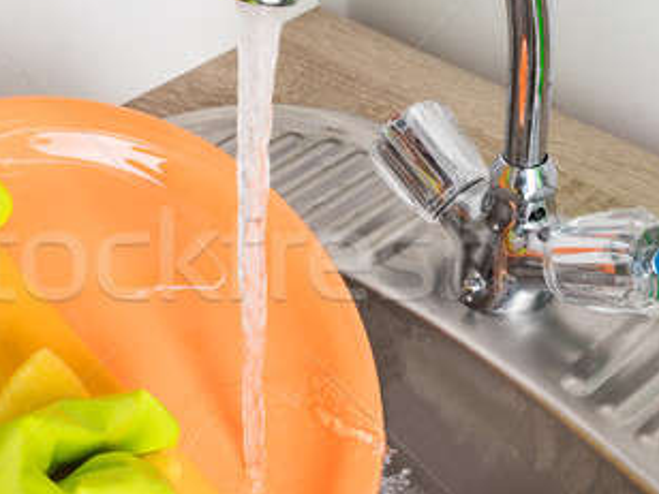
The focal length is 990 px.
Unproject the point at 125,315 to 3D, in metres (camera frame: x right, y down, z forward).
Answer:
(-0.11, 0.04, 0.54)

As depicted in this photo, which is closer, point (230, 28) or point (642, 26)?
point (642, 26)

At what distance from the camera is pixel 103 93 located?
2.46ft

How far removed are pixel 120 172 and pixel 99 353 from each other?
0.12 m

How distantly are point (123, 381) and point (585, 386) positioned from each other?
251mm

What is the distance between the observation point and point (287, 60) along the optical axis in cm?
78

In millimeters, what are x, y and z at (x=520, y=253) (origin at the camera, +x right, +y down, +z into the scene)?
(102, 4, 547)

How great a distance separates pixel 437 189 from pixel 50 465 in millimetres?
240

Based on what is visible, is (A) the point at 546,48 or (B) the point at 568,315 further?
(B) the point at 568,315

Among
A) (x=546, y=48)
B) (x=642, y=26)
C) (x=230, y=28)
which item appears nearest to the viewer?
(x=546, y=48)

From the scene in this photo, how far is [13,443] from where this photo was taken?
0.38 meters

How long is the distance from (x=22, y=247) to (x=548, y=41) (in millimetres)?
304

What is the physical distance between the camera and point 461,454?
621mm

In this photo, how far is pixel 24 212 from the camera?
561mm

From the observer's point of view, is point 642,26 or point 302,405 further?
point 642,26

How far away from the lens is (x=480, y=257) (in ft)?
1.88

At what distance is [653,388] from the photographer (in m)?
0.56

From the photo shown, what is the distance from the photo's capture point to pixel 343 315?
1.77 feet

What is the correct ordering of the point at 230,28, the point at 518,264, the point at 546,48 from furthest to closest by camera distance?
the point at 230,28 → the point at 518,264 → the point at 546,48

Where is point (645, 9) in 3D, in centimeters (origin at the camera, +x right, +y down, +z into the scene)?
(20, -15, 66)

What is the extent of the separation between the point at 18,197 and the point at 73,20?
0.19 meters

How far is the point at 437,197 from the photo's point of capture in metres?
0.53

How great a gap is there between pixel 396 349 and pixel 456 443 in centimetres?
7
